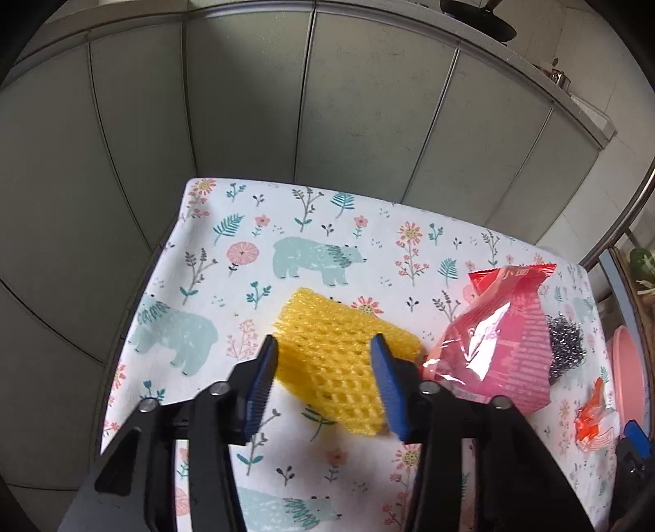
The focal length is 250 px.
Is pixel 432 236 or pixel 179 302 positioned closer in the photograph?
pixel 179 302

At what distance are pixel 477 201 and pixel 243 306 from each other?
3.193ft

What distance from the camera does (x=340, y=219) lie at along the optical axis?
192mm

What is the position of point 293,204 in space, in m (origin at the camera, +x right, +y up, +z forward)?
(-0.025, 0.058, 0.191)

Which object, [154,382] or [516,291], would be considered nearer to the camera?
[154,382]

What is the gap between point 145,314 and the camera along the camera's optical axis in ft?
0.41

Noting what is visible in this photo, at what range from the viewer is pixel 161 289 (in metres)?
0.14

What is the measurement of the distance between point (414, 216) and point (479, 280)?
7.7 centimetres

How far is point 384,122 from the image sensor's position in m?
0.63

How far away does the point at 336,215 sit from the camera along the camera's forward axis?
19.3cm

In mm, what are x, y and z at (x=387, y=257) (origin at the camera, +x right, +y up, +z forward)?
(47, 15, 185)

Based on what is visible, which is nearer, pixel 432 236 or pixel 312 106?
pixel 432 236

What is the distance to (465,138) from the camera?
0.62 meters

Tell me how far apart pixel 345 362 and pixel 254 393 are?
0.05 metres

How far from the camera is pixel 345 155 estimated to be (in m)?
0.74

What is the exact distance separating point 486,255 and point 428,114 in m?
0.62

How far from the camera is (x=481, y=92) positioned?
0.48 metres
